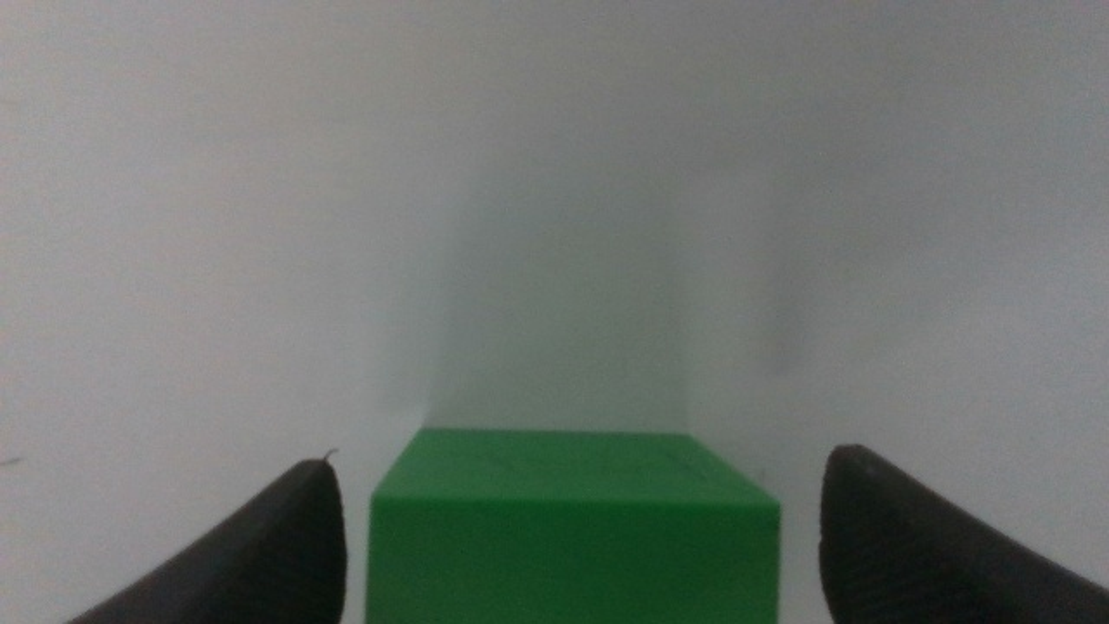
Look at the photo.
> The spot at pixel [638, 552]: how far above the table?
4.9 centimetres.
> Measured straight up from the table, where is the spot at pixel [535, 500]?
5.0 centimetres.
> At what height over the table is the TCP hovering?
3.6 centimetres.
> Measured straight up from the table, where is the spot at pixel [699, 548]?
4.8 centimetres.
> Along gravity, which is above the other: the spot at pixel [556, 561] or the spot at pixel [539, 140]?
The spot at pixel [556, 561].
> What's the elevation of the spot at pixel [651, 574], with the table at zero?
4.9 centimetres.
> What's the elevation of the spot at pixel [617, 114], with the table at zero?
0.0 centimetres.
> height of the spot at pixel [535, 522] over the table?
5.0 centimetres.
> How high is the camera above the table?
15.5 centimetres.
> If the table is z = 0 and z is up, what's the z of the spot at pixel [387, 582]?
5.0 centimetres.
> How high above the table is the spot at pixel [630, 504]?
4.8 centimetres.
